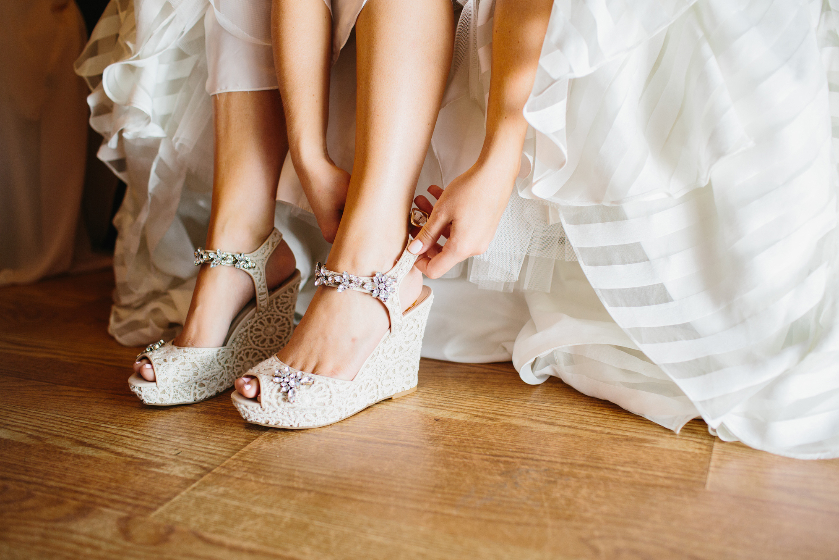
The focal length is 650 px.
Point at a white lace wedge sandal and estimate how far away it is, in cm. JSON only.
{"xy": [371, 377], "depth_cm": 60.1}
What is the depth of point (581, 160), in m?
0.58
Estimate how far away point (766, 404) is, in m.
0.54
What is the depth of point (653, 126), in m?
0.57
